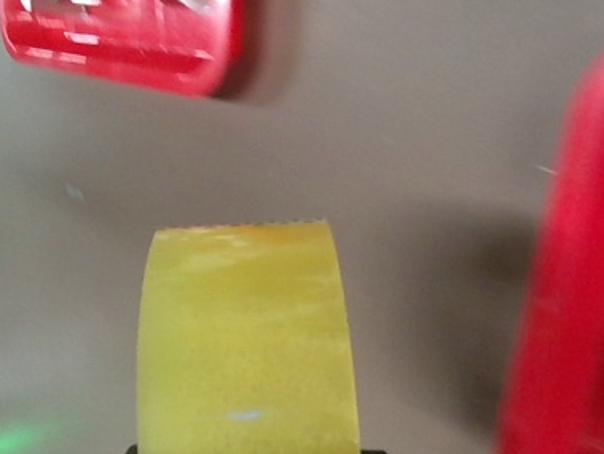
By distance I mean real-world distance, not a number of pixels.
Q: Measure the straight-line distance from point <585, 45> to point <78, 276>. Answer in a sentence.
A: I get 20.3 in.
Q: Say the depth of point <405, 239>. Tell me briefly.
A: Approximately 13.2 in.
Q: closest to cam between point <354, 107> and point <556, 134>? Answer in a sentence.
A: The nearer one is point <556, 134>.
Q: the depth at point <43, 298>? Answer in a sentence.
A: The camera is 27.3 in from point <43, 298>.
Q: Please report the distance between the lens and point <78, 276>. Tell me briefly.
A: About 24.5 in.
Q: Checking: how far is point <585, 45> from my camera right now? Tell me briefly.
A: 10.1 in, roughly.
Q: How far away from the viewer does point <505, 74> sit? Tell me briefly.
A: Roughly 11.1 in.
